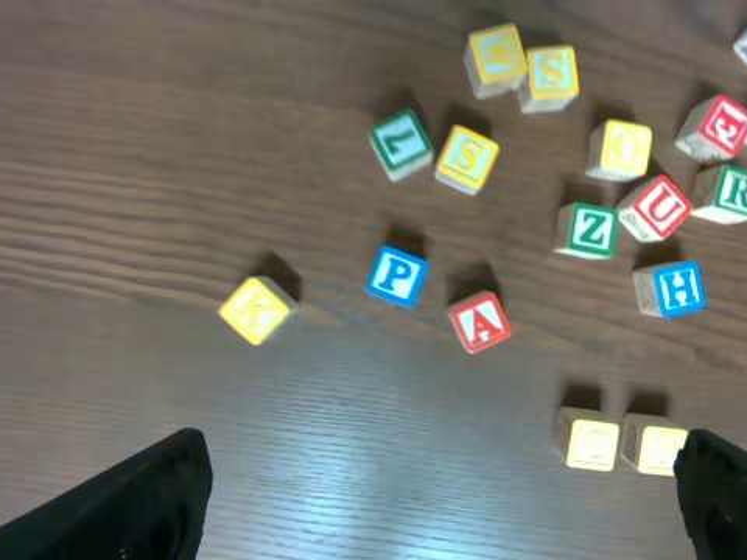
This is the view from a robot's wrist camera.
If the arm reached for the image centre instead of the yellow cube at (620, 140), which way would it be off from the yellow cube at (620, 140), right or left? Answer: left
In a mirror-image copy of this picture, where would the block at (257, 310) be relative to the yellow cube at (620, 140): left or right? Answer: right
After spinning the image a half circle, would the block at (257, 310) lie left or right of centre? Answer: right
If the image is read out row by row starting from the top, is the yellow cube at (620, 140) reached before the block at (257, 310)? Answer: yes
